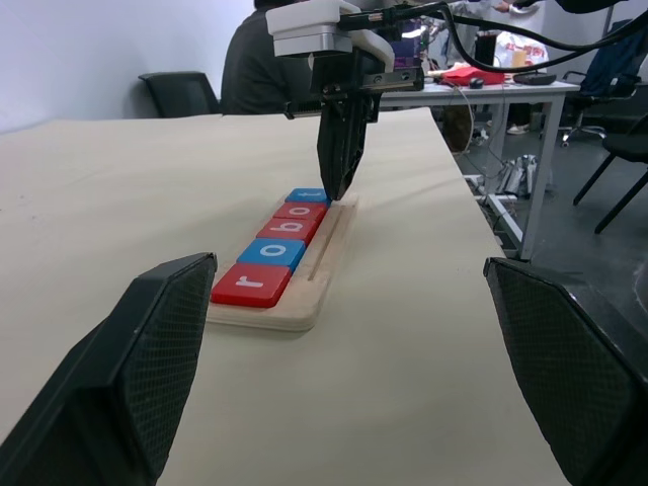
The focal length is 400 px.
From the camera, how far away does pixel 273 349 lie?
0.529 ft

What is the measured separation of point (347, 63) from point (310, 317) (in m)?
0.173

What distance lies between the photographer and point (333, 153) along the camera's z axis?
0.940 feet

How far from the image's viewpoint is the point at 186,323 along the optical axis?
80 millimetres

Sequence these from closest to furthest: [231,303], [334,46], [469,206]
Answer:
[231,303] < [334,46] < [469,206]

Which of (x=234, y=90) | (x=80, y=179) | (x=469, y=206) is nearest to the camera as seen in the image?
(x=469, y=206)

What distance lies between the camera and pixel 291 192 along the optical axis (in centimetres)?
32.9

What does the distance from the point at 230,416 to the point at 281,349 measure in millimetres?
42

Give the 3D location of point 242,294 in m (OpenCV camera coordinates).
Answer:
(-0.036, 0.022, 0.183)

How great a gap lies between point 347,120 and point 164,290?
0.234 meters

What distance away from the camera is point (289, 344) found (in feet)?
0.537

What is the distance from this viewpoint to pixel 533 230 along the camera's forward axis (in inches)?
56.93

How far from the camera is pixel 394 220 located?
27.3 centimetres

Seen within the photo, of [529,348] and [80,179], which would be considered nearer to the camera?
[529,348]

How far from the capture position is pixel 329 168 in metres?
0.289

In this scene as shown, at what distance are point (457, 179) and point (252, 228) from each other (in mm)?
198

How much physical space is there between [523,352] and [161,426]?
72 millimetres

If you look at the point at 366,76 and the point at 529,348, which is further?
the point at 366,76

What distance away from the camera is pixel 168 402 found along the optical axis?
7.1cm

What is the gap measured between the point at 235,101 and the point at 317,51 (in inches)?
33.93

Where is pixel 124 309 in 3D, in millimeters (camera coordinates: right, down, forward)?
(-34, 11, 67)

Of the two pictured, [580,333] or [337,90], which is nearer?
[580,333]

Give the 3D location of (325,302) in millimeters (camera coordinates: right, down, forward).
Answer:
(2, 27, 190)
